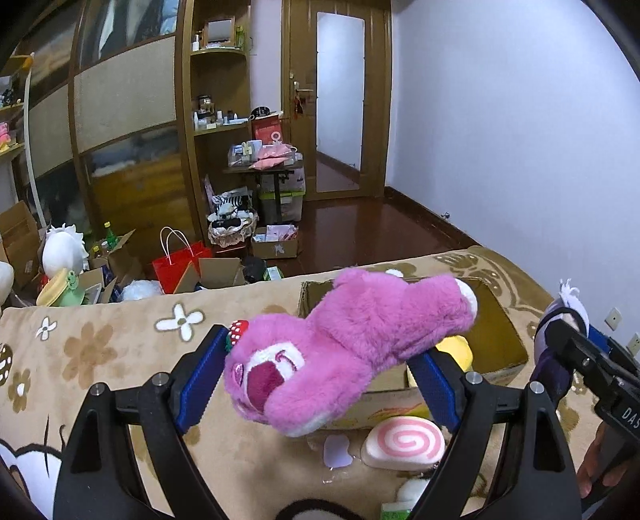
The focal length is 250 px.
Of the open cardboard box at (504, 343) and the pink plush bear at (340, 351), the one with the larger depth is the open cardboard box.
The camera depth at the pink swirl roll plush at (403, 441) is one hundred seventy-eight millimetres.
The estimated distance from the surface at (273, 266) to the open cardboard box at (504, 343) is one thousand one hundred fifty-one millimetres.
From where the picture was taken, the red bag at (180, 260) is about eight hundred sixteen millimetres away.
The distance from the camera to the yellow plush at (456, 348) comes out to two hundred sixty-five millimetres.
